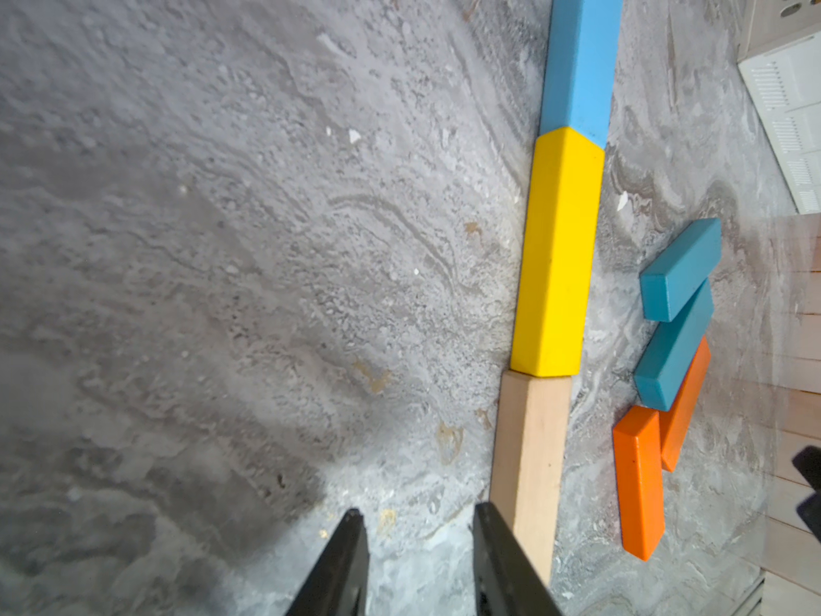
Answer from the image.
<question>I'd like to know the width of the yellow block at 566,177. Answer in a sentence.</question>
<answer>Side to side, the width of the yellow block at 566,177 is about 3.0 centimetres.</answer>
